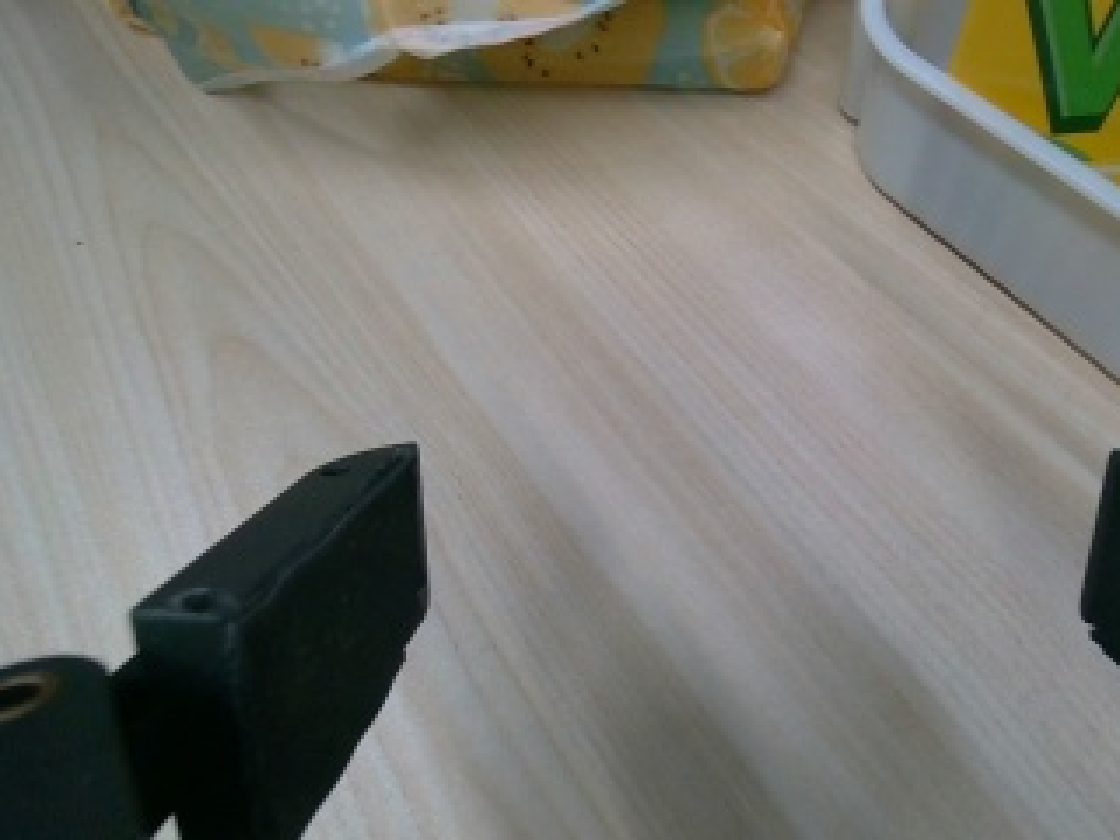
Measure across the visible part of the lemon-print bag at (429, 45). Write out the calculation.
True size ~ 14.8 cm
Edge pixels: (169, 45), (789, 45)
Size in the image = 789 - 169 = 620 px
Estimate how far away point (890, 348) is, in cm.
15.8
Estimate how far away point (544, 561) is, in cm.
14.0
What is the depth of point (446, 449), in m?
0.152
